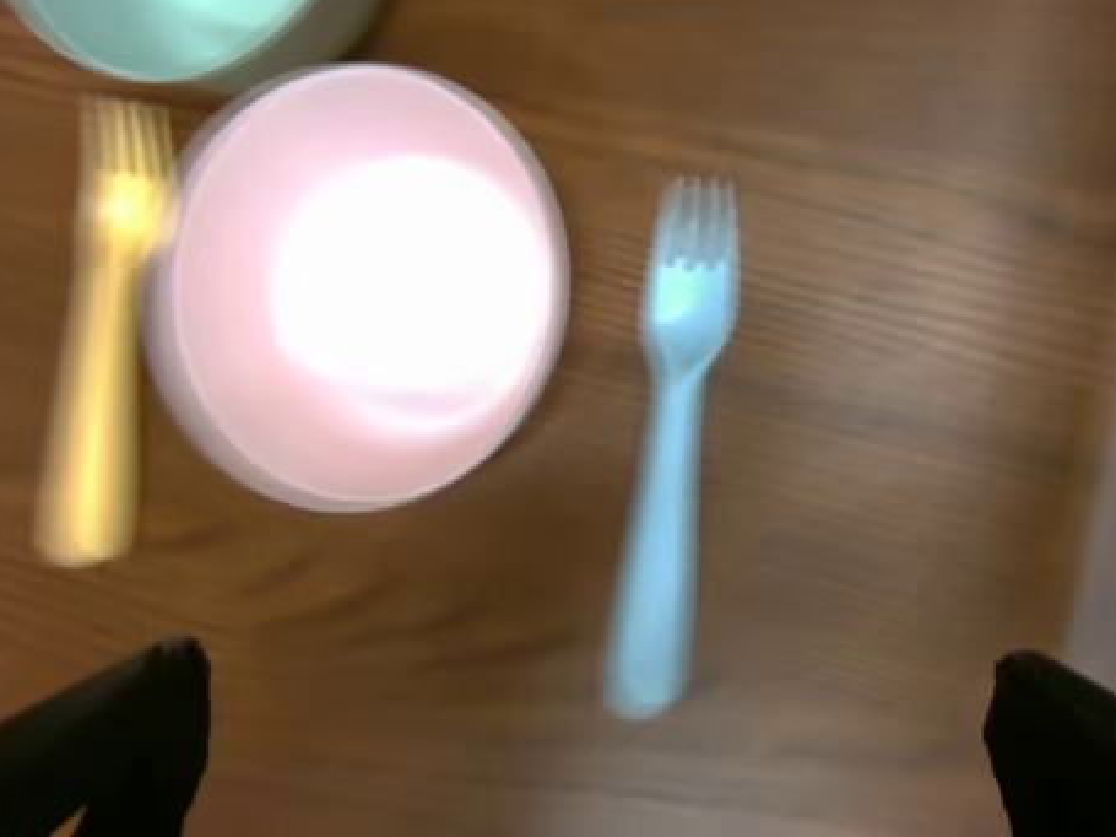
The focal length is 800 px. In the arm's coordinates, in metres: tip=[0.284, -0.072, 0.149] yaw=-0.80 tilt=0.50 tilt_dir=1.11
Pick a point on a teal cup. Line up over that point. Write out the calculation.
Teal cup: at (202, 18)
Going straight down, the gripper lands at: (688, 518)
Offset right in the image ≈ -0.168 m
Offset up in the image ≈ 0.164 m
Image right, in the arm's axes = (cos(yaw), sin(yaw)) = (cos(-0.80), sin(-0.80)) = (0.697, -0.717)
Image up, in the arm's axes = (-sin(yaw), cos(yaw)) = (0.717, 0.697)
Move = offset right × image right + offset up × image up = -0.168 × (0.697, -0.717) + 0.164 × (0.717, 0.697) = (0.000, 0.235) m
Target = tip + move = (0.284, -0.072) + (0.000, 0.235) = (0.284, 0.163) m
Distance to move = √(0.000² + 0.235²) = 0.235 m
Lined up before moving (within 0.02 m)? 0.235 ≥ 0.02, so no
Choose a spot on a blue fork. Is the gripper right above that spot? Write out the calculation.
Blue fork: at (692, 273)
Going straight down, the gripper lands at: (688, 518)
Offset right in the image ≈ 0.000 m
Offset up in the image ≈ 0.074 m
Image right, in the arm's axes = (cos(yaw), sin(yaw)) = (cos(-0.80), sin(-0.80)) = (0.697, -0.717)
Image up, in the arm's axes = (-sin(yaw), cos(yaw)) = (0.717, 0.697)
Move = offset right × image right + offset up × image up = 0.000 × (0.697, -0.717) + 0.074 × (0.717, 0.697) = (0.053, 0.052) m
Target = tip + move = (0.284, -0.072) + (0.053, 0.052) = (0.337, -0.020) m
Distance to move = √(0.053² + 0.052²) = 0.074 m
Lined up (within 0.02 m)? 0.074 ≥ 0.02, so no
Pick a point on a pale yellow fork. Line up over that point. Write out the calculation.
Pale yellow fork: at (89, 494)
Going straight down, the gripper lands at: (688, 518)
Offset right in the image ≈ -0.213 m
Offset up in the image ≈ -0.001 m
Image right, in the arm's axes = (cos(yaw), sin(yaw)) = (cos(-0.80), sin(-0.80)) = (0.697, -0.717)
Image up, in the arm's axes = (-sin(yaw), cos(yaw)) = (0.717, 0.697)
Move = offset right × image right + offset up × image up = -0.213 × (0.697, -0.717) + (-0.001) × (0.717, 0.697) = (-0.149, 0.152) m
Target = tip + move = (0.284, -0.072) + (-0.149, 0.152) = (0.135, 0.080) m
Distance to move = √((-0.149)² + 0.152²) = 0.213 m
Lined up before moving (within 0.02 m)? 0.213 ≥ 0.02, so no
